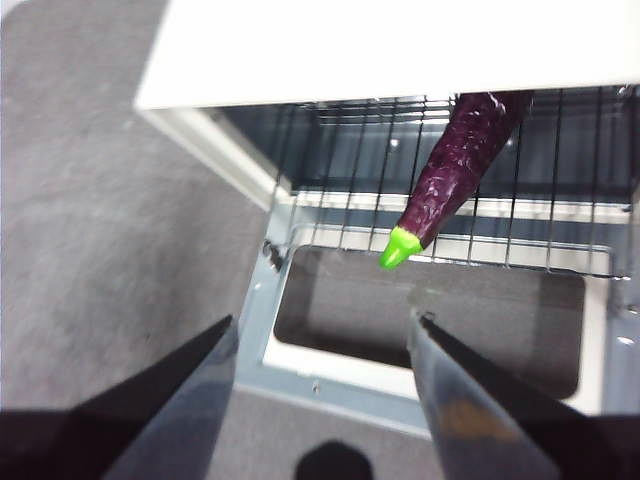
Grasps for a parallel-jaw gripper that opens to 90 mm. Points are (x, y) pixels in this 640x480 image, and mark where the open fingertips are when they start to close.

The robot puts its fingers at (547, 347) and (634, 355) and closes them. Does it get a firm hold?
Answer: Yes

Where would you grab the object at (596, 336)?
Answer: [[560, 345], [622, 355]]

